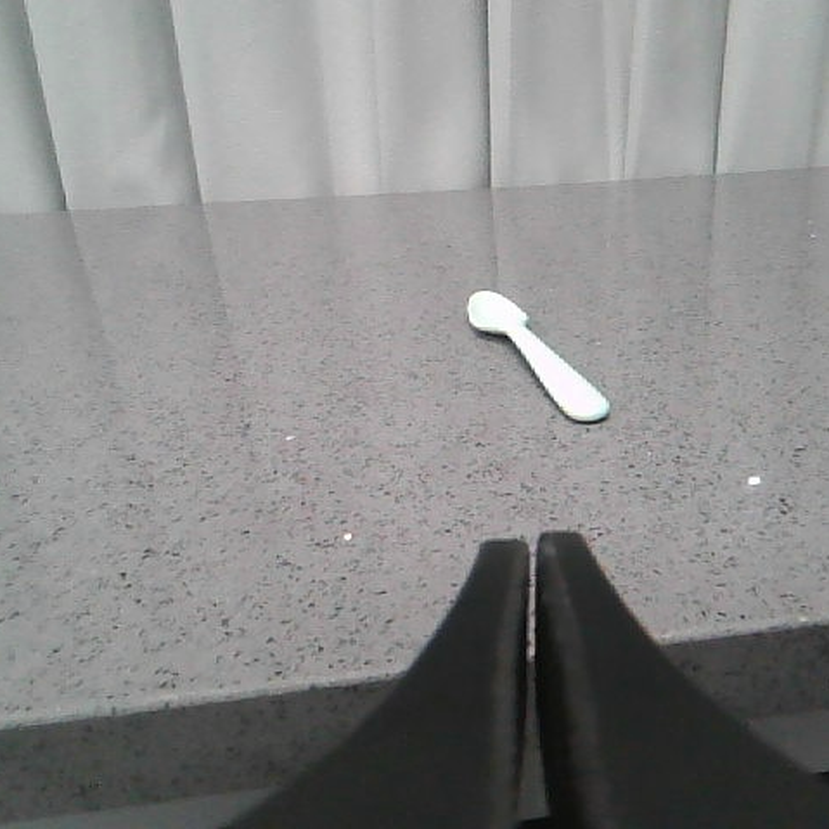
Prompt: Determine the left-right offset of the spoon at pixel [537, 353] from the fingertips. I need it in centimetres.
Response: right by 1.2 centimetres

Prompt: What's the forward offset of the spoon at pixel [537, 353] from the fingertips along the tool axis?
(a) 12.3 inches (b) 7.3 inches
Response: a

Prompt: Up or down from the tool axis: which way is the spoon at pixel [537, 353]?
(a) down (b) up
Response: a

